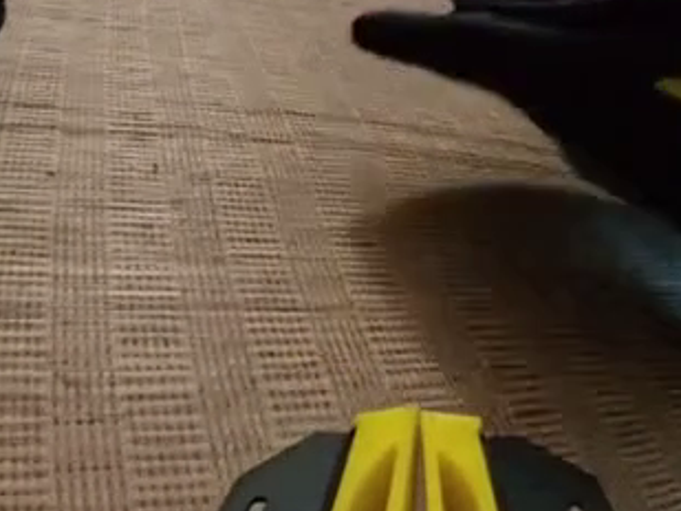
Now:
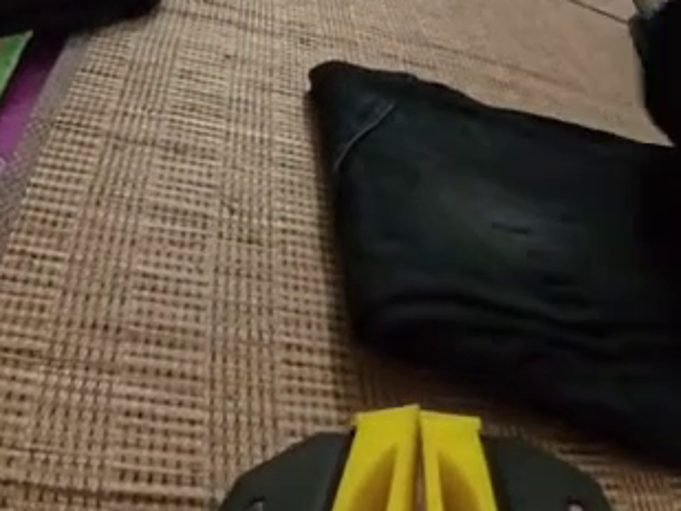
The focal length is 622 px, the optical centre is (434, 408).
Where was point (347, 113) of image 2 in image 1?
moved
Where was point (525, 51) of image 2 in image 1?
[389, 100]
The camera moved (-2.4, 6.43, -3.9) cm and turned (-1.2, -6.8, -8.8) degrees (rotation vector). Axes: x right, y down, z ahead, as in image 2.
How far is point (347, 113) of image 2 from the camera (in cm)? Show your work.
Same point in image 1: it moved, so can't triangulate
Depth ~ 34.3 cm
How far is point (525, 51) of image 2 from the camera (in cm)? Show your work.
Same point in image 1: (389, 100)
Lens distortion: too large to triangulate
Depth ~ 53.4 cm
